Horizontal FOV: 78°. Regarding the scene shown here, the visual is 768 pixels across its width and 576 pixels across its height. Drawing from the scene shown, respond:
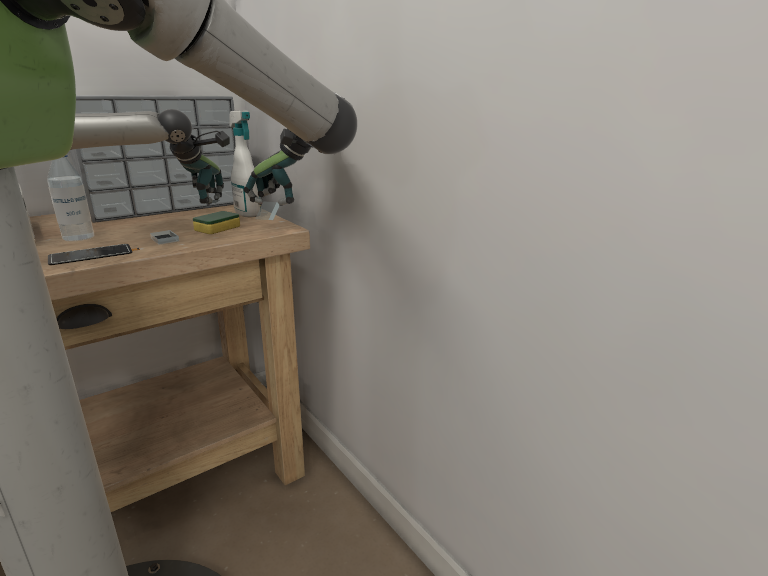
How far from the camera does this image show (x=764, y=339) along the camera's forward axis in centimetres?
52.9

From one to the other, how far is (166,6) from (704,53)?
0.574 metres

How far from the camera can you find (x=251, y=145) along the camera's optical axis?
1539 mm

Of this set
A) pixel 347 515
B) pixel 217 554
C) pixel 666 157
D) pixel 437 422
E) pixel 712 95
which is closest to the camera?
pixel 712 95

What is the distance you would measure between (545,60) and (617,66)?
10.7 centimetres

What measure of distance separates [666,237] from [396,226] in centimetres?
54.4

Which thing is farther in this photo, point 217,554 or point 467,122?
point 217,554

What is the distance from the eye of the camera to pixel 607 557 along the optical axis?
2.521 feet

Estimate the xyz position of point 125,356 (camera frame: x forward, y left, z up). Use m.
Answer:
(1.530, 0.832, -0.221)

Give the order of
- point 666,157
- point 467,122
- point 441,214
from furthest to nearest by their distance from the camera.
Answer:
1. point 441,214
2. point 467,122
3. point 666,157

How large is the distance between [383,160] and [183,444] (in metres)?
0.904

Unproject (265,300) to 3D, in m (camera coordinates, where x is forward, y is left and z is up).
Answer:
(1.231, 0.307, -0.032)

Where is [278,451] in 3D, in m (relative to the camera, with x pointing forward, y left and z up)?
(1.426, 0.317, -0.491)

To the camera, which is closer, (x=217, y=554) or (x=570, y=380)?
(x=570, y=380)

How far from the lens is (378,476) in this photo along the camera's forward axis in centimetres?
134.4

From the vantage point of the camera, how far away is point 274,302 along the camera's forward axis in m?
1.227

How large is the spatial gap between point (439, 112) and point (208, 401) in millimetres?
1083

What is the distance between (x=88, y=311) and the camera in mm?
964

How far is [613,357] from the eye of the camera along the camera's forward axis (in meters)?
0.681

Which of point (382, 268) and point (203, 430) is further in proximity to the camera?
point (203, 430)

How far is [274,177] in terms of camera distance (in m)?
1.099

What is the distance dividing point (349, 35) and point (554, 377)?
2.617ft

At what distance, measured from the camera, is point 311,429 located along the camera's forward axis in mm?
1634
